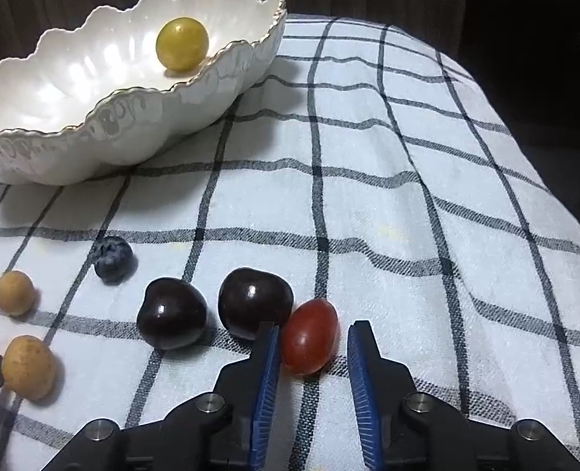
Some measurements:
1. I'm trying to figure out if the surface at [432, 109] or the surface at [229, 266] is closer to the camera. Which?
surface at [229, 266]
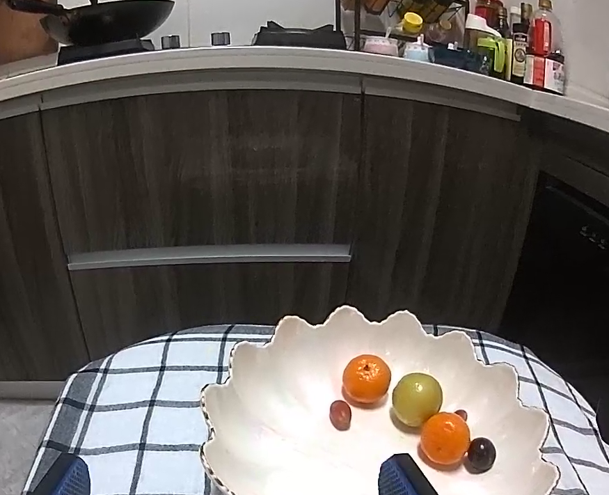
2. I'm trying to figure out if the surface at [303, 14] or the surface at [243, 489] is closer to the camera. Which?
surface at [243, 489]
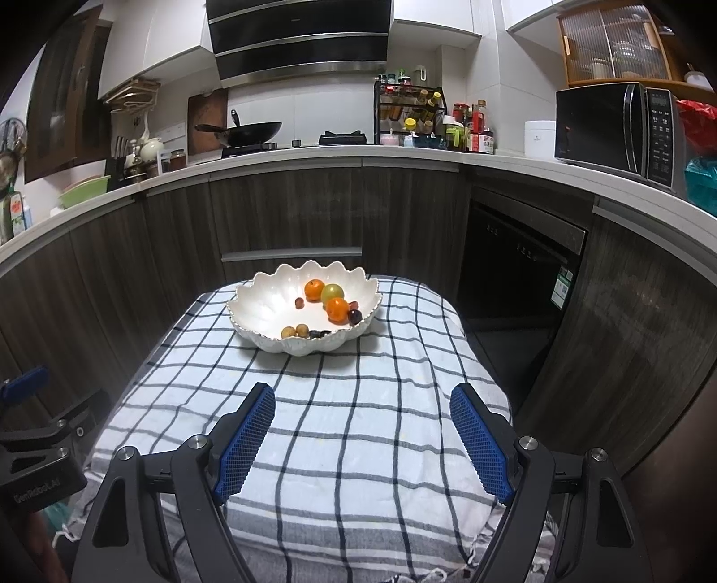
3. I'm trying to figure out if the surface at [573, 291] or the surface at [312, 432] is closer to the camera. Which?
surface at [312, 432]
